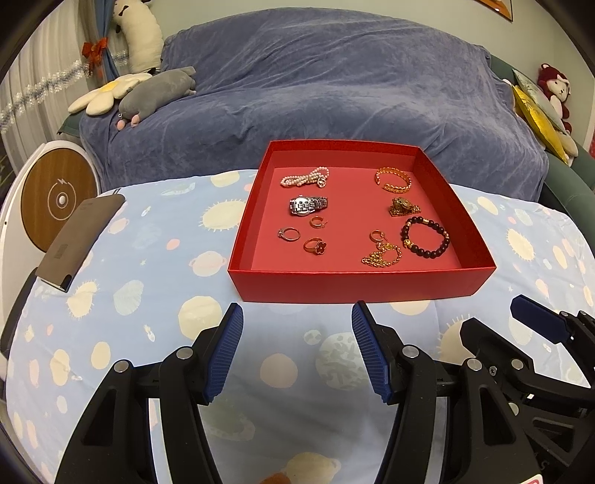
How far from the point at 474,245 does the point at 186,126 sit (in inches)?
34.68

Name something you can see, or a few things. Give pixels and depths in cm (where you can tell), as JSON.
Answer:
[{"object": "blue cover", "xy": [316, 93], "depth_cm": 69.2}, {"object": "brown flat case", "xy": [80, 240]}, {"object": "gold watch", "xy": [404, 207], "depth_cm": 26.4}, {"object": "silver watch", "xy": [308, 205], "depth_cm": 27.7}, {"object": "gold chain", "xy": [383, 256]}, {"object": "pearl bracelet", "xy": [305, 177]}]

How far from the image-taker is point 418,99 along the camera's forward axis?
2.349 ft

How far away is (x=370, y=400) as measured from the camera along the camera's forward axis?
0.145 meters

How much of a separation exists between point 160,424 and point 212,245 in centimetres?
20.0

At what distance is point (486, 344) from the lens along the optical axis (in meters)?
0.082

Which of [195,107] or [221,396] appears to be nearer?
[221,396]

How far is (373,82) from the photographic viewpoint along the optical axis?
79.0 cm

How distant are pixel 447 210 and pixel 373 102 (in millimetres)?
608

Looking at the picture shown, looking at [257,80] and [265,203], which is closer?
[265,203]

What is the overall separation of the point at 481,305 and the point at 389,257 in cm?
12.2

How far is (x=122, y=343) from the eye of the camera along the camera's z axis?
17.1 cm

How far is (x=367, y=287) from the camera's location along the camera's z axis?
0.179 metres

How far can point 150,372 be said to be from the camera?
0.208 feet

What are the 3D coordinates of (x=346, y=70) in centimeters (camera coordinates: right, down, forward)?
(21.4, -81.7, 79.7)

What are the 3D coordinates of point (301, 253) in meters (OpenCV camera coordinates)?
(0.003, 0.004, 0.242)

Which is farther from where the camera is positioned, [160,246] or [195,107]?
[195,107]

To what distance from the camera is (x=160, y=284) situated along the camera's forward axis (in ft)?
0.718
